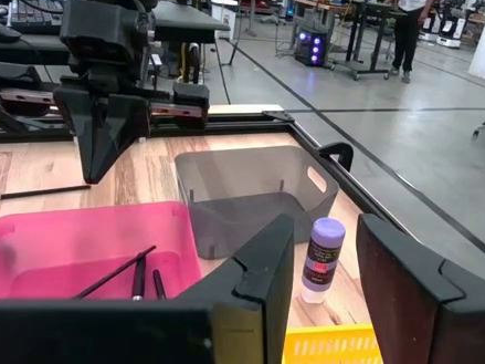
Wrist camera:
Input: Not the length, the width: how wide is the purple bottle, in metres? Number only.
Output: 0.030
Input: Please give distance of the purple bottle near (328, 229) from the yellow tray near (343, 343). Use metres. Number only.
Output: 0.103
